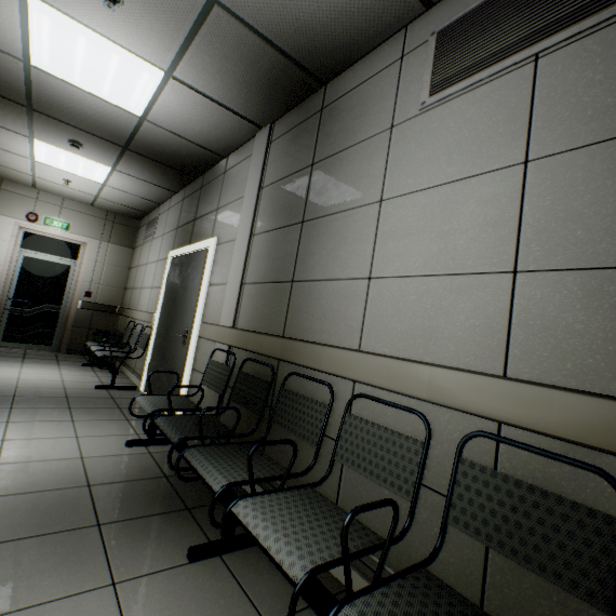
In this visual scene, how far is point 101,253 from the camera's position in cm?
798

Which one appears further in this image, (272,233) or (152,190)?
(152,190)

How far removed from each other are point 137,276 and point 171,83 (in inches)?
197

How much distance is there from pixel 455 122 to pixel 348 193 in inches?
31.1

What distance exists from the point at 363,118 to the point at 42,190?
772cm

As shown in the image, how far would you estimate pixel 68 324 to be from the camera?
7.66 meters

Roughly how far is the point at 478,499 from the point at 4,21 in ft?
14.8

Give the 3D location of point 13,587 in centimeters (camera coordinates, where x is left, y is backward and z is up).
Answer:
(122, -150, -116)

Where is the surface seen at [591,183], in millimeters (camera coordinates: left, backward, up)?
(-1060, -1252, 467)

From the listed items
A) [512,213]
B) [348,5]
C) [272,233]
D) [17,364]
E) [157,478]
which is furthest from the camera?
[17,364]

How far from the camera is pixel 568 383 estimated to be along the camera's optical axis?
121 centimetres

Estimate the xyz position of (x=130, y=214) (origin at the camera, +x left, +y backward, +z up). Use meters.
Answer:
(4.05, -7.96, 2.14)

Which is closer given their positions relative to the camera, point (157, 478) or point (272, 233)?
point (157, 478)

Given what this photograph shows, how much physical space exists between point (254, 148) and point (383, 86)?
1.80 meters

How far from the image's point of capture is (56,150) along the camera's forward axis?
5109 millimetres

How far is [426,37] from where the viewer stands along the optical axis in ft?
6.71

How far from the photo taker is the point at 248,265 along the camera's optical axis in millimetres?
3379

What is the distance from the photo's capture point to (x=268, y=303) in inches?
116

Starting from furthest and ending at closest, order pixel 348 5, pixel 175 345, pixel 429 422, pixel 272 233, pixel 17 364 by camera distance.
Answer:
1. pixel 17 364
2. pixel 175 345
3. pixel 272 233
4. pixel 348 5
5. pixel 429 422

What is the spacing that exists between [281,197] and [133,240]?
6.60 meters

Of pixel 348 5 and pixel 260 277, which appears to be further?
pixel 260 277

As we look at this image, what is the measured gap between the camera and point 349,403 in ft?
6.35

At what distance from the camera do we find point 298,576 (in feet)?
3.78
